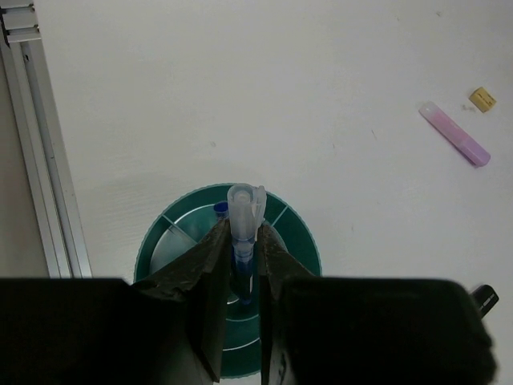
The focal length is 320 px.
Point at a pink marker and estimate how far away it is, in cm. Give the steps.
Pixel: (469, 147)
Edge pixels: (423, 105), (486, 163)
Size in the image = √((486 - 423)² + (163 - 105)²) = 86 px
True size ≈ 11.8 cm
Depth = focal length × true size / size in the image = 320 × 11.8 / 86 = 43.9 cm
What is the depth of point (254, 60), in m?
0.409
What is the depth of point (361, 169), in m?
0.404
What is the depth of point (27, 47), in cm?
37.0
